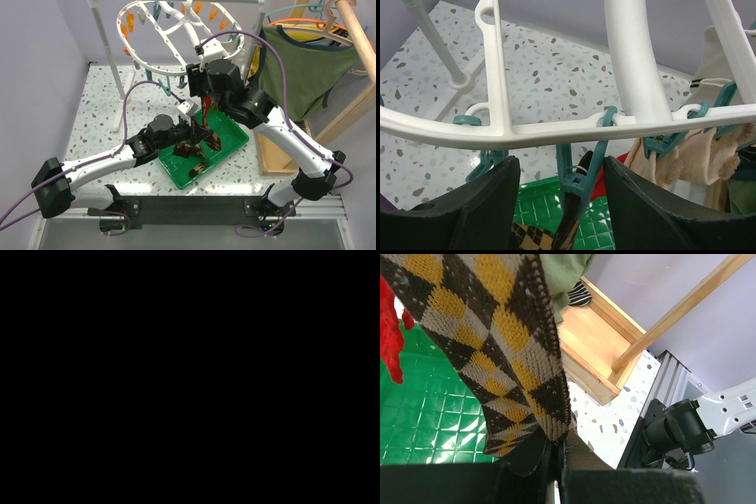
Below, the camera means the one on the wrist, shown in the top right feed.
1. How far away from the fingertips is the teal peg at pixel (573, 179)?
1.3 centimeters
